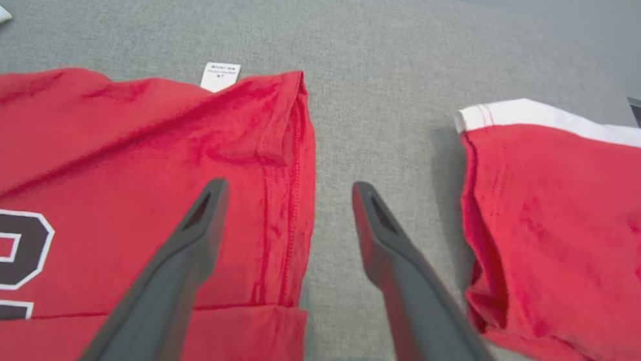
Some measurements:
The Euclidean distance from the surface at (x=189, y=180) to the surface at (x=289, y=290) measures 9.1 cm.
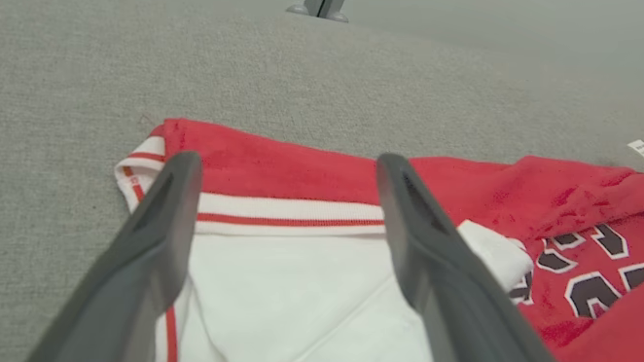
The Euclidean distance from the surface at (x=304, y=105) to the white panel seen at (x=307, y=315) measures 15.7 cm.
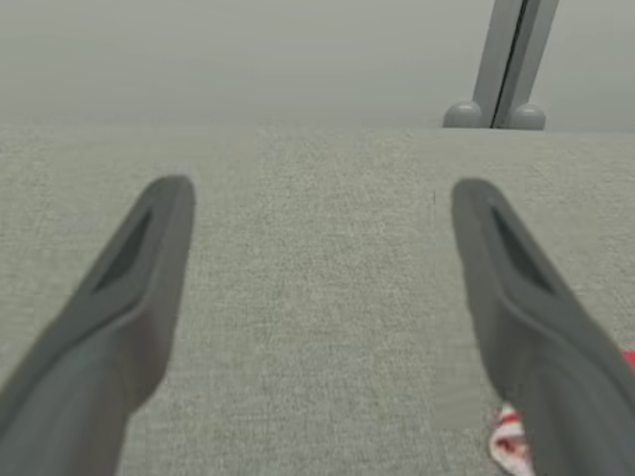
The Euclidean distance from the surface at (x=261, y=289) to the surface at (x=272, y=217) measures 5.1 cm.
